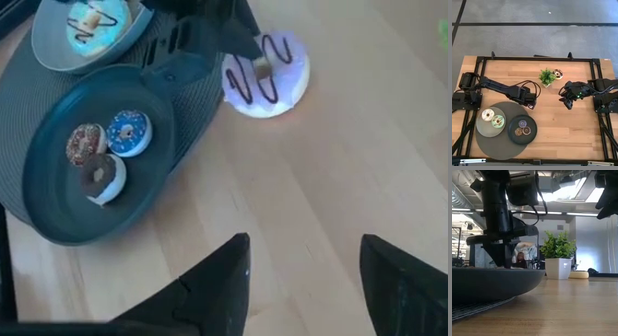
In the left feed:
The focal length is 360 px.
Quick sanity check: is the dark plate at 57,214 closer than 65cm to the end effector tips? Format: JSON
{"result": true}
